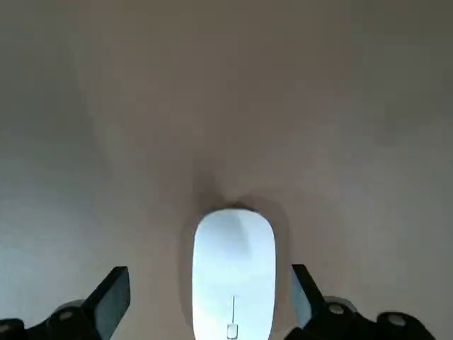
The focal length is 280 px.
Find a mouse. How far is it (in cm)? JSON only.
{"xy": [233, 265], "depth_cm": 18.8}
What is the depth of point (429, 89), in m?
0.196
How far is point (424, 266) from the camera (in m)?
0.214
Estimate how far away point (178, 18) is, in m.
0.185
